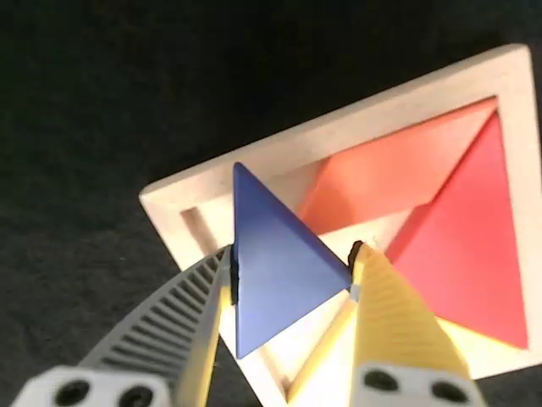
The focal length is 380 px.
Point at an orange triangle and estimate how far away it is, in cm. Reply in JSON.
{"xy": [381, 178], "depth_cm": 12.0}
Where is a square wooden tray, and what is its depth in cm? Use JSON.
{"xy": [339, 127], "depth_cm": 11.2}
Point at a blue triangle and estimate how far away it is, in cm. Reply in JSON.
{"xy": [271, 271], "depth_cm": 10.9}
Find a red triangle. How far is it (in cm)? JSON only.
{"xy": [474, 246], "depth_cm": 12.9}
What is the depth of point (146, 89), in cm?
11.5
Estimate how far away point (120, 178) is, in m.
0.127
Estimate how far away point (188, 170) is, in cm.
12.5
